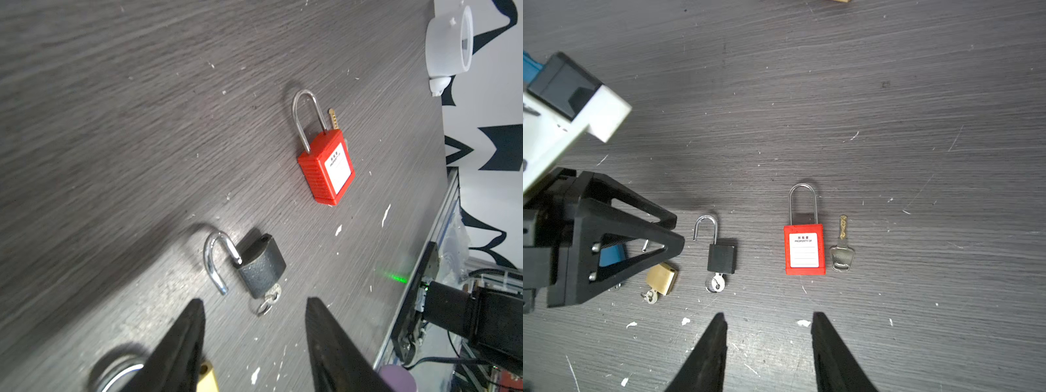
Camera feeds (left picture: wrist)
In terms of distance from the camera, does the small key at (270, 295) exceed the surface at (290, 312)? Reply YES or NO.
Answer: NO
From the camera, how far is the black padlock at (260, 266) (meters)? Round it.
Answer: 0.15
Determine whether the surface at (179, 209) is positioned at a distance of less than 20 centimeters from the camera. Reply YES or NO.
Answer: YES
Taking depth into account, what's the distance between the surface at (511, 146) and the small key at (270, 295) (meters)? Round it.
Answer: 0.58
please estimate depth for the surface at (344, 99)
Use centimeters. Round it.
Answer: 21
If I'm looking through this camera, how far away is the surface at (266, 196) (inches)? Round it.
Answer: 6
